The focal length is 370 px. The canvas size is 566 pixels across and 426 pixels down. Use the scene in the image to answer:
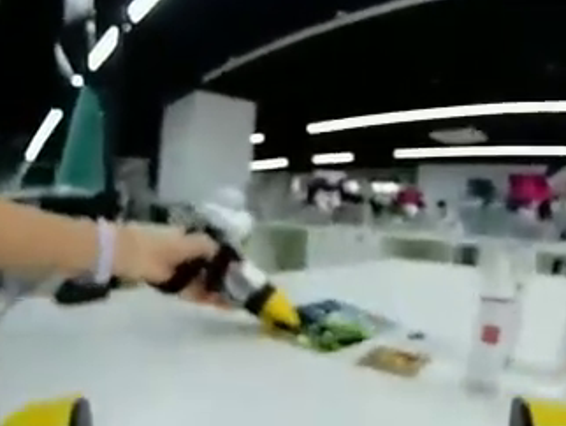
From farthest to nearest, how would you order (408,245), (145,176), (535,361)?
(145,176) → (408,245) → (535,361)

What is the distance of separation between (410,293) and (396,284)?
0.304ft

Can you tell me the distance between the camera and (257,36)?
3.855 m

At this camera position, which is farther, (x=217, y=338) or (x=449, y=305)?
(x=449, y=305)

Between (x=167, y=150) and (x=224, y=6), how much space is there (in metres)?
2.222

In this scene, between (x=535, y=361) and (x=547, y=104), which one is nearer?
(x=535, y=361)

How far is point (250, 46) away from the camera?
13.311 feet

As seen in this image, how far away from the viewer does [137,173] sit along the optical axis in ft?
17.554

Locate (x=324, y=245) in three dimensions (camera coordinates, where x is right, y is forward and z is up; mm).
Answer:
(357, 3219, -281)

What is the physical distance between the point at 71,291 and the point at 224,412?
0.400 m

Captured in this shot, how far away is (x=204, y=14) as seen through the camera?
3.484m

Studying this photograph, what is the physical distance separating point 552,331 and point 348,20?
326.3 centimetres

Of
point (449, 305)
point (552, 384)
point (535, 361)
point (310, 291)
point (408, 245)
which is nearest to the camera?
point (552, 384)

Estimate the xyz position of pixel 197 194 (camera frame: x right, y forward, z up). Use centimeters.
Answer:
(-110.9, 478.3, 24.8)

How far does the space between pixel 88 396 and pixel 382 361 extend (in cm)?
27.6

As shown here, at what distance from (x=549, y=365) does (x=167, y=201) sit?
489.9cm

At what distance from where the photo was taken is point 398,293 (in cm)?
67.9

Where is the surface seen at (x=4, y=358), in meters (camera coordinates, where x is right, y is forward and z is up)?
(-0.281, 0.275, -0.136)

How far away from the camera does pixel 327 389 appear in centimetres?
28.6

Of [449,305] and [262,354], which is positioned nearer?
[262,354]

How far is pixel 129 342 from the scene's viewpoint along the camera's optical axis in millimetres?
372

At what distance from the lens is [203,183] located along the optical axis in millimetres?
4802

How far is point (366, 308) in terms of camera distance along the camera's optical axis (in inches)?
22.30
